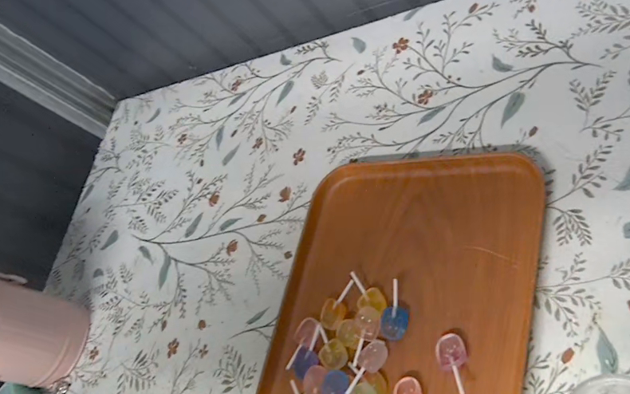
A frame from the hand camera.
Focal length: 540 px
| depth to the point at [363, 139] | 19.9 inches |
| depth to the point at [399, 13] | 22.1 inches |
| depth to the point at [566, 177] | 13.8 inches |
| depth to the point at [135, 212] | 28.0 inches |
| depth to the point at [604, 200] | 12.8 inches |
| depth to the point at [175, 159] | 27.7 inches |
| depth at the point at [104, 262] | 28.0 inches |
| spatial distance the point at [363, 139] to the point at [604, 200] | 9.3 inches |
